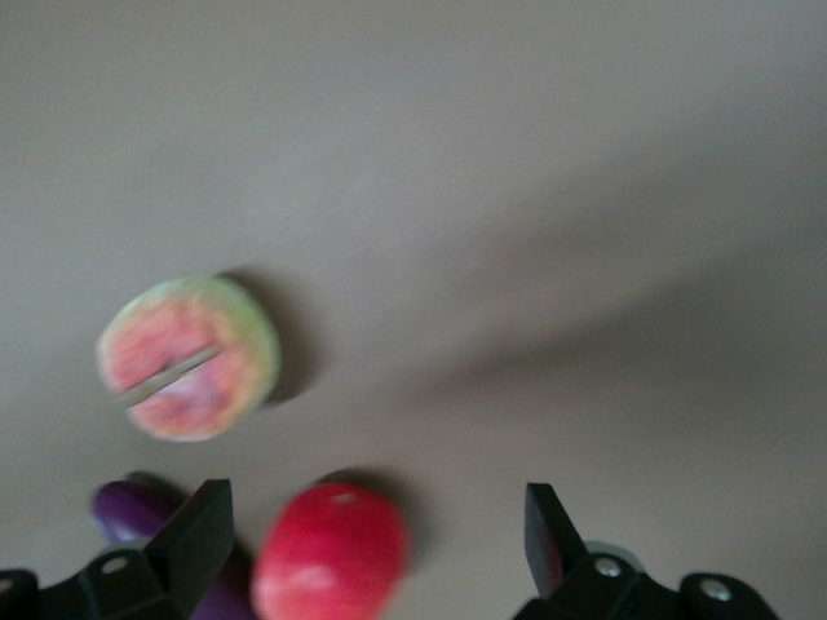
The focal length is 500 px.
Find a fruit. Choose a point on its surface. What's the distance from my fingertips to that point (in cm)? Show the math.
Where the fingertips would meet: pixel (383, 494), depth ≈ 16.4 cm
Fruit: pixel (188, 355), depth ≈ 21.7 cm
Forward = object depth − fingertip depth = 21.7 − 16.4 = 5.3 cm
Right of the fingertips ≈ -8.9 cm
Down from the fingertips ≈ -4.1 cm
Straight-line distance = √(forward² + right² + down²) = √(5.3² + (-8.9)² + (-4.1)²) = 11.1 cm
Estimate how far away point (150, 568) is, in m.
0.106
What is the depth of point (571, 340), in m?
0.252
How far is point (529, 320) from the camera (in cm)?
25.3
